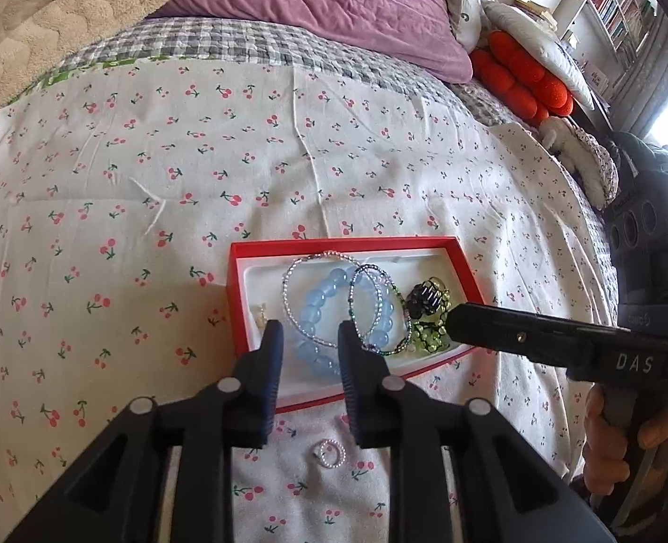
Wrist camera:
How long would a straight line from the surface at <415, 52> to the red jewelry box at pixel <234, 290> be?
26.3 inches
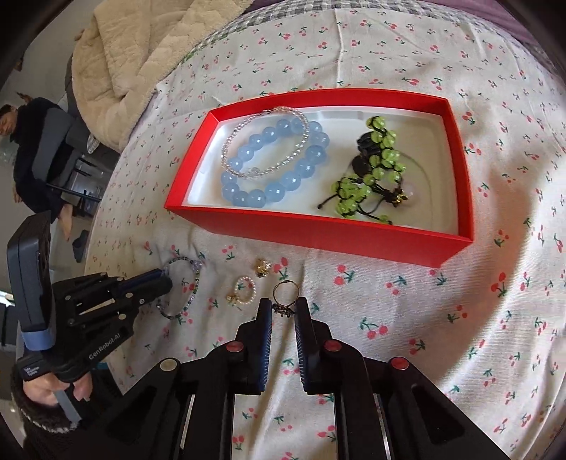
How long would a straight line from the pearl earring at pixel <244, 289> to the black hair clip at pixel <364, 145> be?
5.0 inches
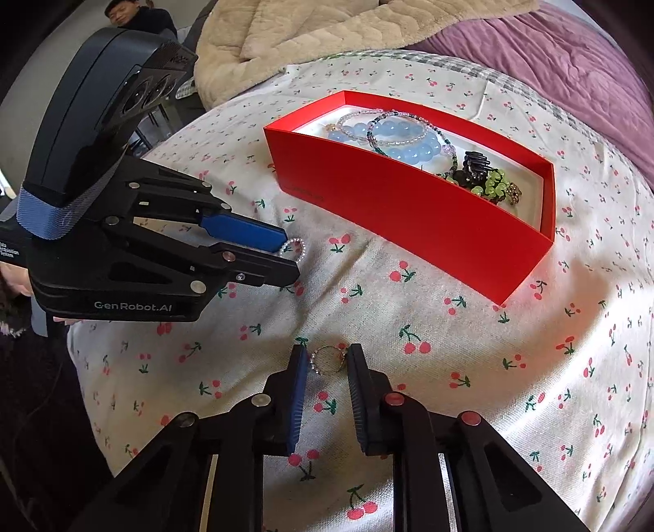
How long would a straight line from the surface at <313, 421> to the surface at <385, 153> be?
5.8 inches
